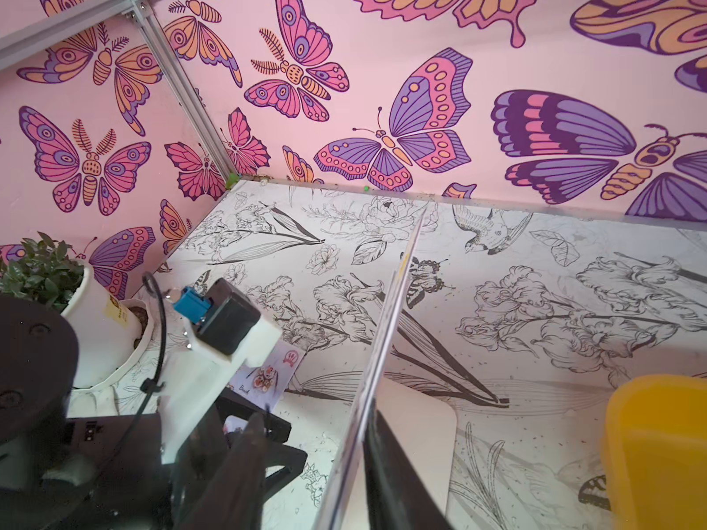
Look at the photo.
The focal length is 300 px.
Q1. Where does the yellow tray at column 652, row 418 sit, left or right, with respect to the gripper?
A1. Right

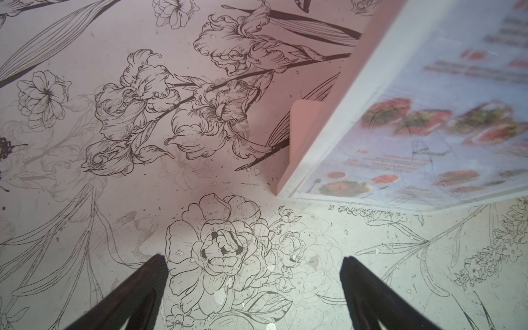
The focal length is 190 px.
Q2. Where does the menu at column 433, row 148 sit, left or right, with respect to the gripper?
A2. Right

